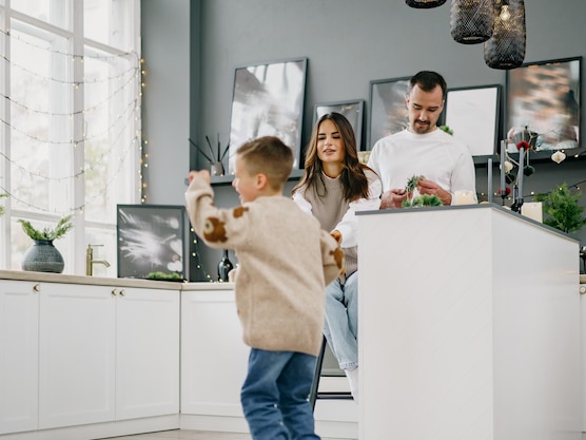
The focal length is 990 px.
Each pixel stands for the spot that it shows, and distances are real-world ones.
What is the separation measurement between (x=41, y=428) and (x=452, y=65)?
3076 mm

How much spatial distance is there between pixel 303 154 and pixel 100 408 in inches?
78.9

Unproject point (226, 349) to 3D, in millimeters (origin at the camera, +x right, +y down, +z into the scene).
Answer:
(-381, 738, 5657)

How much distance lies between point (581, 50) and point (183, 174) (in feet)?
8.56

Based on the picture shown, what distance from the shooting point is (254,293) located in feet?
9.29

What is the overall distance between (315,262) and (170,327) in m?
2.99

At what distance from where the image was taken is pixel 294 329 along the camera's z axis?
282cm

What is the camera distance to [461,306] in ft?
10.3

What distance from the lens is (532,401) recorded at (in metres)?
3.56

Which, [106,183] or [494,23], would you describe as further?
[106,183]

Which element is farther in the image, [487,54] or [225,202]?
[225,202]

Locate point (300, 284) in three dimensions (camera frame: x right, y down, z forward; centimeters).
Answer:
(2, 18, 285)

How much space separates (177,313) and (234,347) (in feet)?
1.39

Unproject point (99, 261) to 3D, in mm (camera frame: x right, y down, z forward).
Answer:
(-1144, 243, 5883)

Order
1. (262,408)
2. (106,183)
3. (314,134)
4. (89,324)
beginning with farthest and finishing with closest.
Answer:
1. (106,183)
2. (89,324)
3. (314,134)
4. (262,408)

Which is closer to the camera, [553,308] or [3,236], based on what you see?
[553,308]

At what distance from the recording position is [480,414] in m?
3.07

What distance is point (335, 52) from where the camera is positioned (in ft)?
20.5

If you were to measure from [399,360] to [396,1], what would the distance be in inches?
135

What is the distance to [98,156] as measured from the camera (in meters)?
6.35

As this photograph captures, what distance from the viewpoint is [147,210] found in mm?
6269

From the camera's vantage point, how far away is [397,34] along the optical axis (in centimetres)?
607

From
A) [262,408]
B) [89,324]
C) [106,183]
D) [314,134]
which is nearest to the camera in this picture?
[262,408]
